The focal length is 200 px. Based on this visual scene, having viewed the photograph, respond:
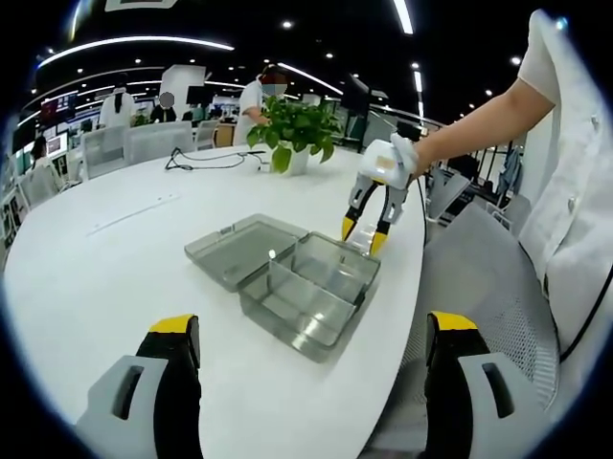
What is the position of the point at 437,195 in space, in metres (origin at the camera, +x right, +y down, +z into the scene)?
(1.015, -0.262, 1.380)

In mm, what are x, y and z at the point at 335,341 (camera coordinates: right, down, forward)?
(21, 98, 153)

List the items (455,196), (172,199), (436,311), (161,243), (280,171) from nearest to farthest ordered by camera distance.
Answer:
(436,311) < (161,243) < (172,199) < (280,171) < (455,196)

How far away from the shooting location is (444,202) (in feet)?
3.770

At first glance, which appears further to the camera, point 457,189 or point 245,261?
point 457,189

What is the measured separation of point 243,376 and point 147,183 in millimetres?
659

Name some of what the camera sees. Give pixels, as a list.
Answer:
- box (307, 277)

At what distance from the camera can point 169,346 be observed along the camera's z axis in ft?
0.198

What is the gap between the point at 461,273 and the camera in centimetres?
24.3

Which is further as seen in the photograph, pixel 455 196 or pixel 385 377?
pixel 455 196

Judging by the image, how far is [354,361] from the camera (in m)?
0.178

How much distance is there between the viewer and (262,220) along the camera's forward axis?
1.172 ft

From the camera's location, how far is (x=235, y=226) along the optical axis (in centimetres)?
31.8

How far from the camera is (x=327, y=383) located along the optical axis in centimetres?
15.3

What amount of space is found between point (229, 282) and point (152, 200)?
1.307ft

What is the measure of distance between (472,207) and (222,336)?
1.598 ft

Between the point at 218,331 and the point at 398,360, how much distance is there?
205 millimetres

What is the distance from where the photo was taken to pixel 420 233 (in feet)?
1.575
